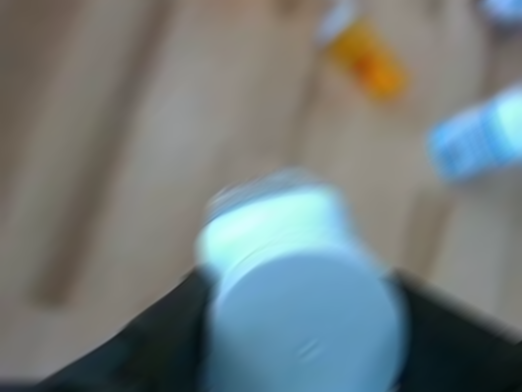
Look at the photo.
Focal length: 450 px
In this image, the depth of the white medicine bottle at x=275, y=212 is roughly 108 mm.
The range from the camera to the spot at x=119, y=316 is 243 mm.
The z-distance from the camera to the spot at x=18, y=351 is 225 mm.
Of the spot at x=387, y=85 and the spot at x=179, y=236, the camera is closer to the spot at x=179, y=236.
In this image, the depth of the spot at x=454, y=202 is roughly 323 mm.
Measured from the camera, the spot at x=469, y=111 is 337 mm away.
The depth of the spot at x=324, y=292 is 84 mm.
